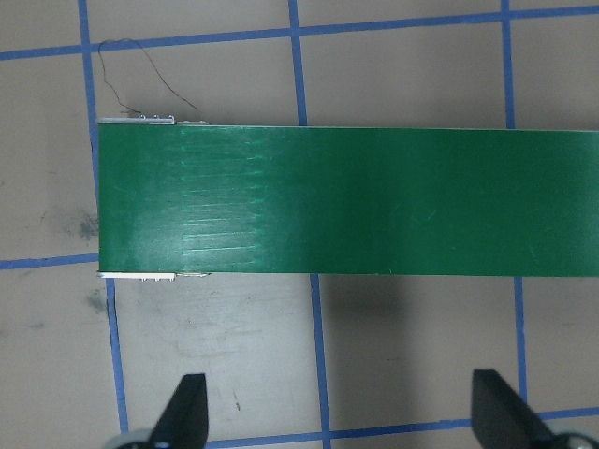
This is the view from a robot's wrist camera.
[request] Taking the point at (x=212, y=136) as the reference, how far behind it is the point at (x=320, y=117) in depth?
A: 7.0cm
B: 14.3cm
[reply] A
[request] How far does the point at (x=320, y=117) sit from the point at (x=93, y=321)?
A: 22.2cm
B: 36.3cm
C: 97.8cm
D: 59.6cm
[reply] B
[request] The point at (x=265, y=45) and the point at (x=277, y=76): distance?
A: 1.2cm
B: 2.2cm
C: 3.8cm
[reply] C
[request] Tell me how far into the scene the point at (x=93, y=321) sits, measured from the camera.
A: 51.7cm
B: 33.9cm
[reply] A
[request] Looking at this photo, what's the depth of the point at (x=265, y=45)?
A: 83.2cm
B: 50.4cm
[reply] B
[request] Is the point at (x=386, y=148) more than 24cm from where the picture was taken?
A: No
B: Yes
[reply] B
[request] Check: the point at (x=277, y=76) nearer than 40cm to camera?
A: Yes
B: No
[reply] B
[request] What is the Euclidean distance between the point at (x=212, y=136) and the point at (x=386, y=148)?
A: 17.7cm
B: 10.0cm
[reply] A
